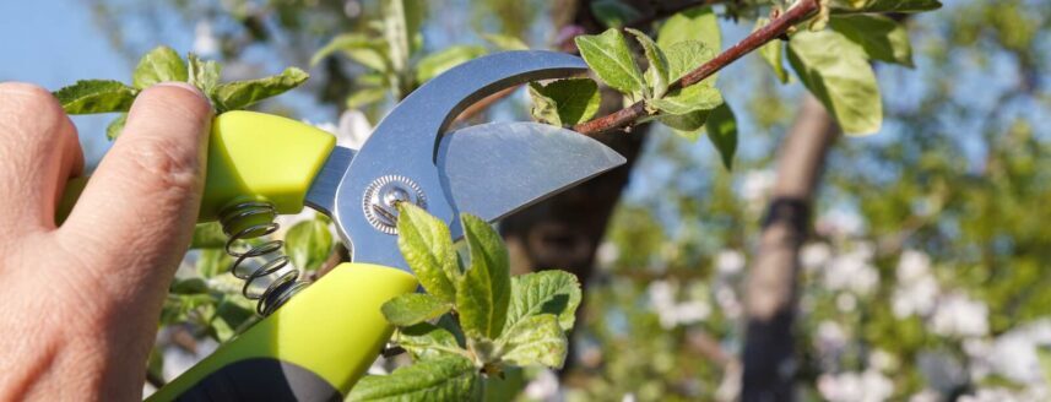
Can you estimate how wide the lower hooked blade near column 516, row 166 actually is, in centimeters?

2.3 cm

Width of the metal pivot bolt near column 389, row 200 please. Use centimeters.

Maybe 1.7 cm.

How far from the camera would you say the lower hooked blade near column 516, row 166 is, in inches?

Roughly 16.7 in from the viewpoint.

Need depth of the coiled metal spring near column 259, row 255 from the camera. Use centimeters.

Around 43.2 cm.

